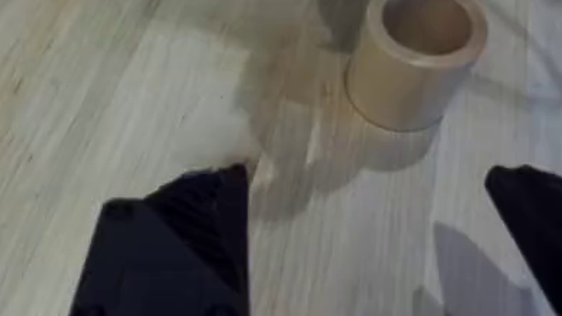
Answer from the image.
viewer distance to point column 344, row 118: 298 millimeters
camera proximity point column 147, row 237 vs point column 555, row 71: point column 147, row 237
estimated depth of point column 354, row 107: 302 millimeters
point column 472, row 129 depth estimate: 300 millimeters
point column 422, row 152 distance from point column 354, row 107: 45 millimeters
